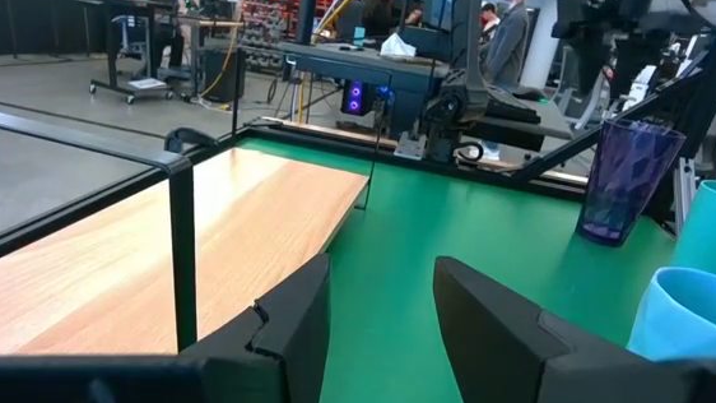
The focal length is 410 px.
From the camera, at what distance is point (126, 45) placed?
329.1 centimetres

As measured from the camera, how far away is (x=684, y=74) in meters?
0.633

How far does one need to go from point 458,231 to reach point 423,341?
22.9 centimetres

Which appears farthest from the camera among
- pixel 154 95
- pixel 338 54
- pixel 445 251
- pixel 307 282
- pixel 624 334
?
pixel 154 95

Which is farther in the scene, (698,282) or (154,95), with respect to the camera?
(154,95)

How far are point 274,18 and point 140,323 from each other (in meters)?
3.957

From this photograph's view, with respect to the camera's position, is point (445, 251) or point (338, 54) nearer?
point (445, 251)

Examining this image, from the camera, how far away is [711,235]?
0.379 meters

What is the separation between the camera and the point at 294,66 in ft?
3.522

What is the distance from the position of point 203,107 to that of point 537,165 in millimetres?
3095

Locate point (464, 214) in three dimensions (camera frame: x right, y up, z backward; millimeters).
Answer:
(149, -19, -585)

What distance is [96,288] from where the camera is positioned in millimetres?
290

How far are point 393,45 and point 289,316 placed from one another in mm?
1183

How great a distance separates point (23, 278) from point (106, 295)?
2.52 inches

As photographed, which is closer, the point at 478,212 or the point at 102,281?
the point at 102,281

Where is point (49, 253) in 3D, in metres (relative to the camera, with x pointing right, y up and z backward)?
(-0.248, -0.041, -0.321)

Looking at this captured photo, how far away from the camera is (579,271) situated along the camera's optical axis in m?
0.485

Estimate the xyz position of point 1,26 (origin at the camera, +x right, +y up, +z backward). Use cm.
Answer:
(-305.1, 150.1, -341.3)

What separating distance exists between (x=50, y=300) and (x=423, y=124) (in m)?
0.672

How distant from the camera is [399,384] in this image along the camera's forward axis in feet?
0.947

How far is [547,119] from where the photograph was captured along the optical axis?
107.7 cm

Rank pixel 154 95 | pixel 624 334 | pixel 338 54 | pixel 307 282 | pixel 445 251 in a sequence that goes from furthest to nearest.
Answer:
pixel 154 95
pixel 338 54
pixel 445 251
pixel 624 334
pixel 307 282

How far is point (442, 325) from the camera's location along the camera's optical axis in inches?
3.90
